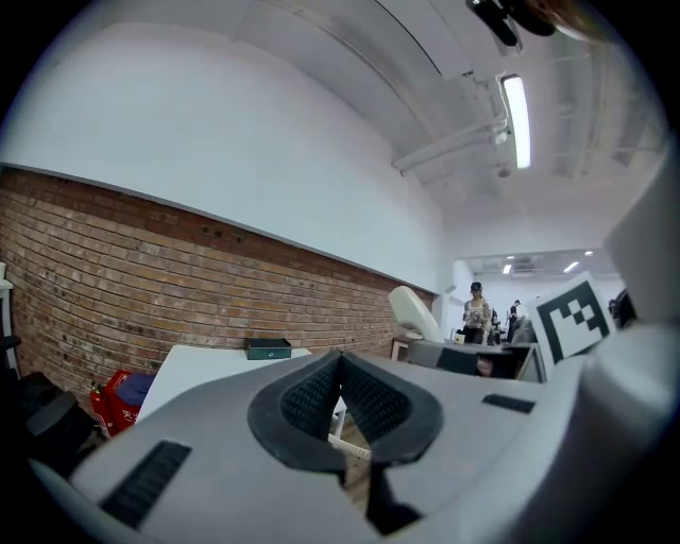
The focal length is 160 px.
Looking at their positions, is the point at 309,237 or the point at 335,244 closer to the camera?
the point at 309,237

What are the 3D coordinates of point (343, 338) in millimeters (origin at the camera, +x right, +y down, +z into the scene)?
(29, 575, 1324)

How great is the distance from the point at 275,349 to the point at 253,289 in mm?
368

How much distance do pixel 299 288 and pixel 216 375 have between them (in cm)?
70.1

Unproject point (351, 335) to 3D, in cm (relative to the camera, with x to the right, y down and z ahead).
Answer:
(9.7, 57.0, 138.1)

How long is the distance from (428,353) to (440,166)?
9.659ft

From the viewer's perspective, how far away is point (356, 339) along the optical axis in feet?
4.662

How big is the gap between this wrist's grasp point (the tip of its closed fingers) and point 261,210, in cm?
90.0

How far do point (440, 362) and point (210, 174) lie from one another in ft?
3.489

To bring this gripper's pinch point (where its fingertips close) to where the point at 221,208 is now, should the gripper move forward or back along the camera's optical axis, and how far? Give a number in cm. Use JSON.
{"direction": "forward", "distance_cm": 55.3}

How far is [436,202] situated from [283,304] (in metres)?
3.433

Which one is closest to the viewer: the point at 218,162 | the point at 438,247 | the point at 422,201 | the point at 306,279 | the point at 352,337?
the point at 218,162

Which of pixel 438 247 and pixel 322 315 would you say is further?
pixel 438 247

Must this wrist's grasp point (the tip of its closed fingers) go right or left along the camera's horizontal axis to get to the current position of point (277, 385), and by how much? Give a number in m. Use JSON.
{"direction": "left", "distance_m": 0.037}

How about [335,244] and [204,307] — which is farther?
[335,244]

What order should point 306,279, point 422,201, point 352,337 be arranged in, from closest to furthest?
1. point 306,279
2. point 352,337
3. point 422,201

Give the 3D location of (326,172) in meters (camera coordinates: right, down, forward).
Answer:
(-0.103, -0.748, 1.097)

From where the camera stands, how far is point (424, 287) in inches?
84.50

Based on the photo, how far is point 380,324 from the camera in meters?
1.671

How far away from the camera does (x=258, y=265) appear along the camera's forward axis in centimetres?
91.0

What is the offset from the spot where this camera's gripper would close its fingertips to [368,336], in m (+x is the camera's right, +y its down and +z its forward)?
(0.269, 0.593, 1.420)

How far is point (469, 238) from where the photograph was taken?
2.643m

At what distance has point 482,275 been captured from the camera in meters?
4.054

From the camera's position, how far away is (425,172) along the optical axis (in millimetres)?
2206

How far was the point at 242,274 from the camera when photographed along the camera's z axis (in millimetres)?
847

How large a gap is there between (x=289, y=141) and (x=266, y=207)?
1.781ft

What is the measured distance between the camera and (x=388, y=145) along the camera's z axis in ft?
5.840
